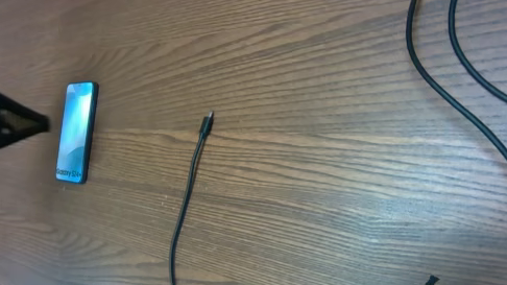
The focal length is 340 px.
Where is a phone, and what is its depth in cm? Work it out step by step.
Location: (81, 91)
Endpoints: (70, 182), (83, 81)
Span in pixels = sqrt((83 - 70)^2 + (182 - 81)^2) = 102 px
Physical span ≈ 15.9 cm
Distance = focal length * physical span / span in pixels = 340 * 15.9 / 102 = 53.0 cm
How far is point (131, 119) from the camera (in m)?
0.477
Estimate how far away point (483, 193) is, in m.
0.263
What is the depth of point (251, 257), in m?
0.363
